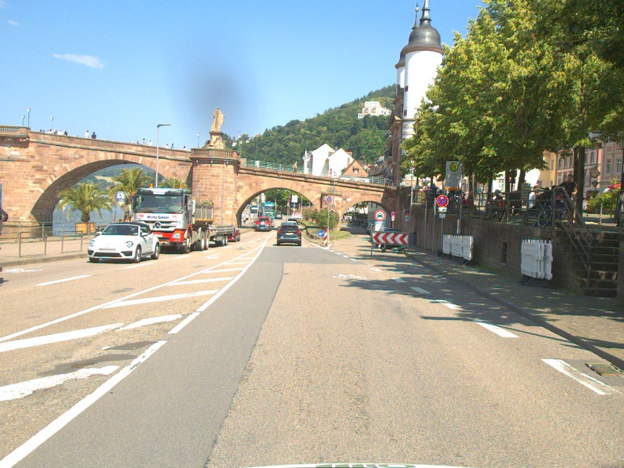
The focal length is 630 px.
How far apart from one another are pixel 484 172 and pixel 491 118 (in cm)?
2496

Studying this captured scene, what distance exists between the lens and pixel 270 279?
17060 mm

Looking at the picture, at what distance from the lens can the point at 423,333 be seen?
28.6 feet

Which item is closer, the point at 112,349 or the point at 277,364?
the point at 277,364

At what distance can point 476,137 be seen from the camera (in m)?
24.6

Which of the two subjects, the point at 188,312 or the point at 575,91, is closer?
the point at 188,312

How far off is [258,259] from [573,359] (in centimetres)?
1945

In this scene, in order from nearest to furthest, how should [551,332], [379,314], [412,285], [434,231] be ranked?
[551,332]
[379,314]
[412,285]
[434,231]

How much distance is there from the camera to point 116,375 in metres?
6.26

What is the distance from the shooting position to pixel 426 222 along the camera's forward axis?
42.4m

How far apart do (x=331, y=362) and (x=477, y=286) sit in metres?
9.16

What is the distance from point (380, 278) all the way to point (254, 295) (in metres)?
5.79

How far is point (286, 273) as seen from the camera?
18.6 m

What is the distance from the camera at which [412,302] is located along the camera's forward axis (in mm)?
12238

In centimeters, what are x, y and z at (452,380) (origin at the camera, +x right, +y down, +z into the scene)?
(141, 141, 628)

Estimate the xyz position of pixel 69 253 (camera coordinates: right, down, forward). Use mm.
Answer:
(-9717, 736, 25599)

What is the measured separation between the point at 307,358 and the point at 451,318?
381cm

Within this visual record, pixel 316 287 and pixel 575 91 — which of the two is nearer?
pixel 316 287

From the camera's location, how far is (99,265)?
20.8 m

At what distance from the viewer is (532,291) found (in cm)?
1345

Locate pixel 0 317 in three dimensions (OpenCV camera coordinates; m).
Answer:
(-4.80, 1.23, 9.88)

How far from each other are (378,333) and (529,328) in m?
2.32

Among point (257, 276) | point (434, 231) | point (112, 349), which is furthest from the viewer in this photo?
point (434, 231)
